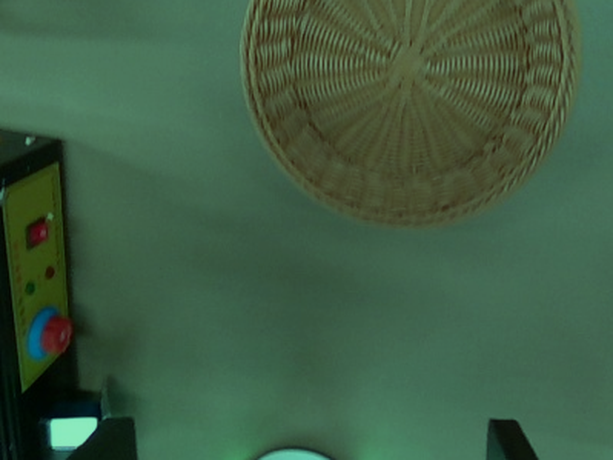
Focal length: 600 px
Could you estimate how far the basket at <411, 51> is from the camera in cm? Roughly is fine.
55
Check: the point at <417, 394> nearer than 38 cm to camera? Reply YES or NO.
NO
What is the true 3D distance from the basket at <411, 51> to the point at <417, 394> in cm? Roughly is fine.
40
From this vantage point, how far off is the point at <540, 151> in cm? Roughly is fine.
52
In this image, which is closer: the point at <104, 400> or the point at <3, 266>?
point at <3, 266>
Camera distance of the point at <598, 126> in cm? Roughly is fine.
55
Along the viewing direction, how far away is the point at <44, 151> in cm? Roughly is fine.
63
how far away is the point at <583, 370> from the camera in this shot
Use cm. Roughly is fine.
65
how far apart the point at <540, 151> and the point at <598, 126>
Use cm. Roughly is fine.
9
